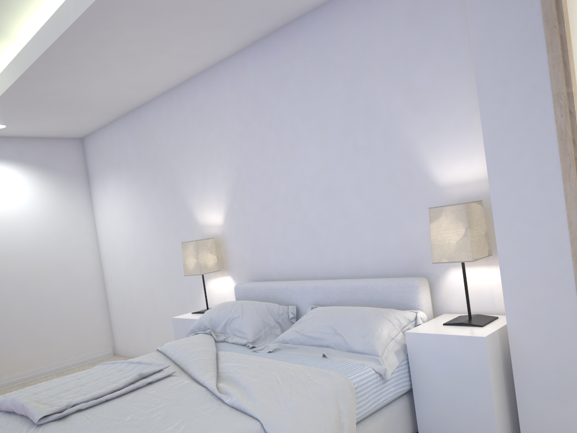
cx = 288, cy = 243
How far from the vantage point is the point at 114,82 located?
3.93m

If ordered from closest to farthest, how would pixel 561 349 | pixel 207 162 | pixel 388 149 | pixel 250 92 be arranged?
1. pixel 561 349
2. pixel 388 149
3. pixel 250 92
4. pixel 207 162

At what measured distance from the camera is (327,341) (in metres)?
2.63

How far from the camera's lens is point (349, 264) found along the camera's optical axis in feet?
10.4

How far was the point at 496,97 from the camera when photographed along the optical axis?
2099 mm

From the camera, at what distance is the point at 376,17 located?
9.17ft

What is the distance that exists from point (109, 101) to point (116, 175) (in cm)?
97

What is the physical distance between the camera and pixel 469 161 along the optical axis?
8.28ft

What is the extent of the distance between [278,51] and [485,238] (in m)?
1.88

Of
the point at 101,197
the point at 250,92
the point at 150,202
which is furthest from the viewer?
the point at 101,197

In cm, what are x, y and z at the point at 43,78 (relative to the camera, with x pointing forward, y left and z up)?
(363, 178, 120)

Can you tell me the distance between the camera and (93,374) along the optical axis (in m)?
2.71

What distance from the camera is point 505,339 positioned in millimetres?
2282

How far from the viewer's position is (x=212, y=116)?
13.0 feet

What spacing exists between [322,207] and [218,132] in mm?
1202

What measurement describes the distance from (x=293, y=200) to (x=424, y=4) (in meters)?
1.43

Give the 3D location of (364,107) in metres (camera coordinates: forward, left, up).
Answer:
(2.93, -0.44, 0.79)

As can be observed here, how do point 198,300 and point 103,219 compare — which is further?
point 103,219

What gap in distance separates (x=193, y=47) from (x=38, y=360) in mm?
3651

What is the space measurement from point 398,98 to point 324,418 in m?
1.76

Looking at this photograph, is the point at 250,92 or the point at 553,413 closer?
the point at 553,413

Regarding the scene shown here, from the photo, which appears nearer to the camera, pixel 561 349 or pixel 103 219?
pixel 561 349

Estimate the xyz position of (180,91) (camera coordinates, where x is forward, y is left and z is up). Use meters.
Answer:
(4.21, 0.92, 1.28)
